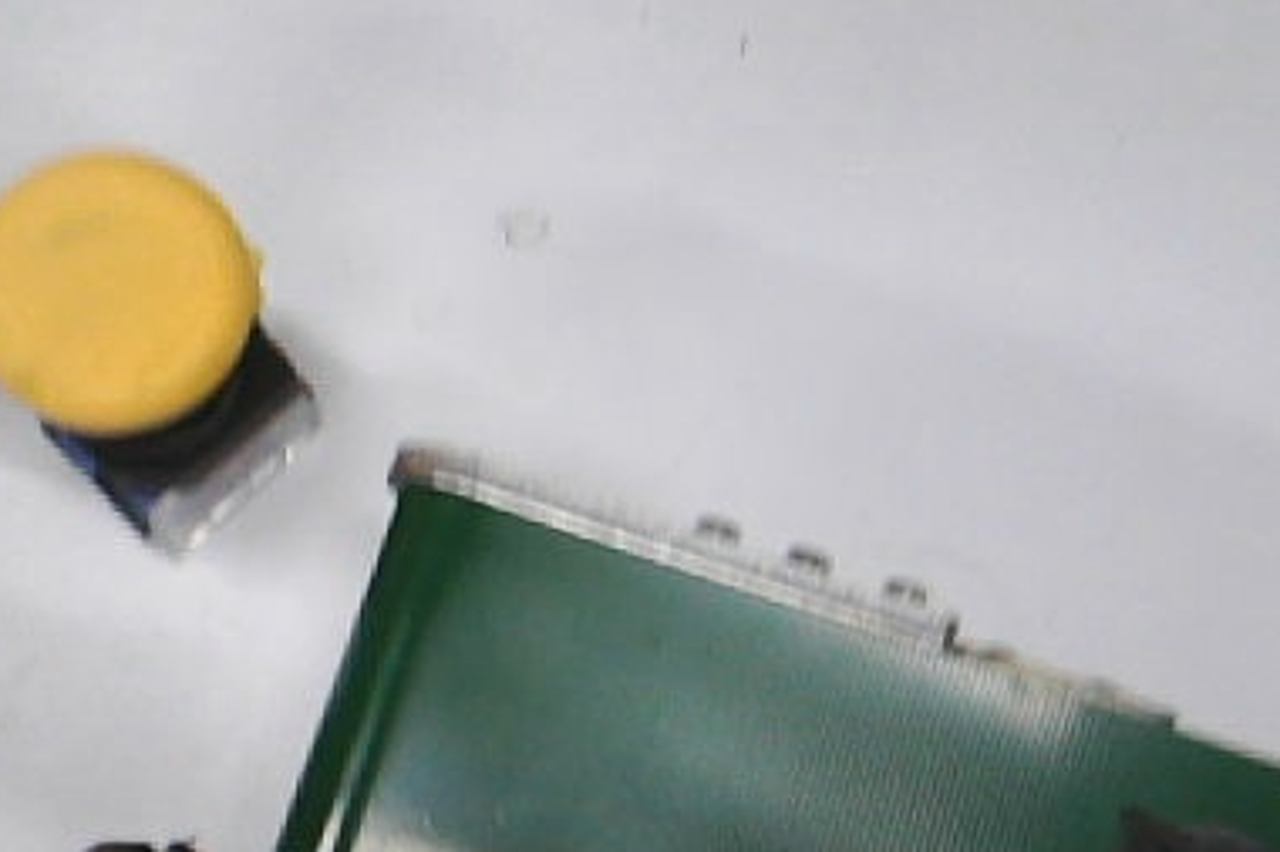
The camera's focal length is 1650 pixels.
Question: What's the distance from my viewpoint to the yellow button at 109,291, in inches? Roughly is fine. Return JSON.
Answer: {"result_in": 9}

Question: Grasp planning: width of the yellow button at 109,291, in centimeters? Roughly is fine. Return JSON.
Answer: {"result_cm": 4}

